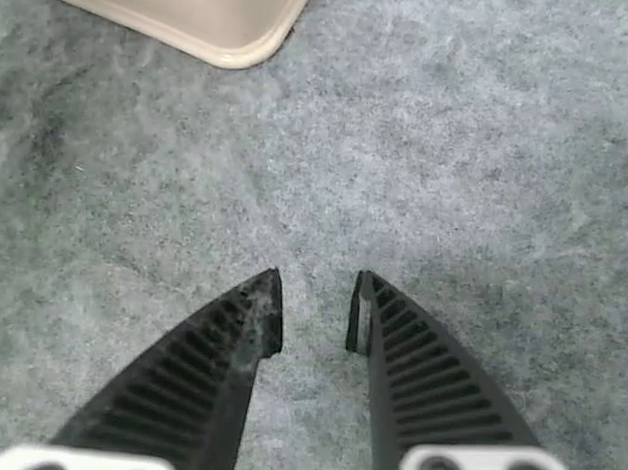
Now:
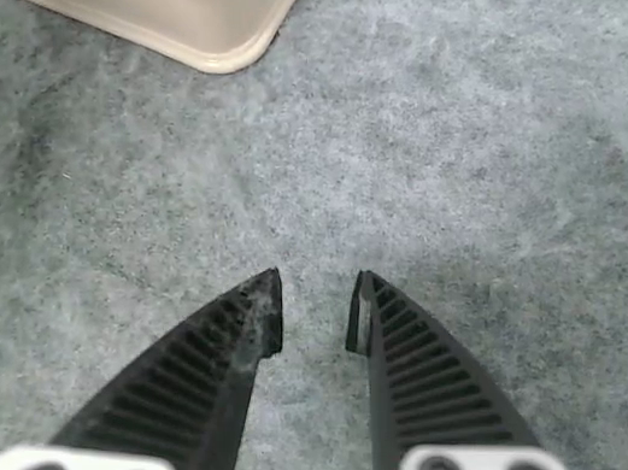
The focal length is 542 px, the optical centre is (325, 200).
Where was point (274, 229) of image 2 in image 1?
[286, 226]
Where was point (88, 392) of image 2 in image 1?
[98, 385]
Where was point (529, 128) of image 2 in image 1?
[545, 129]
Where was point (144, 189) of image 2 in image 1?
[156, 183]
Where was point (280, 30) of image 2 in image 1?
[294, 26]
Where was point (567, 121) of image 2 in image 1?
[583, 123]
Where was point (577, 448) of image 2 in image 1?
[589, 452]
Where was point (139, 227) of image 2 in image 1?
[151, 220]
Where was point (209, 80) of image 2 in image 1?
[223, 75]
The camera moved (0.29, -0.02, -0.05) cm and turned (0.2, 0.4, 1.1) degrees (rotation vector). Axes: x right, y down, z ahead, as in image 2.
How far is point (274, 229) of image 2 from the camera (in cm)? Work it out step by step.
Same point in image 1: (286, 226)
Lens distortion: small
With the camera's turn undone = (286, 226) rotated by (-0.2, -0.4, -1.1) degrees = (283, 229)
Parallax in x = 283 - 274 = 9 px, too small to triangulate
Depth ~ 17.5 cm
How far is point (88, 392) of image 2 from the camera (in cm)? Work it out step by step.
Same point in image 1: (98, 385)
Lens distortion: small
With the camera's turn undone = (98, 385) rotated by (-0.2, -0.4, -1.1) degrees = (97, 392)
Parallax in x = 97 - 88 = 9 px, too small to triangulate
Depth ~ 15.8 cm
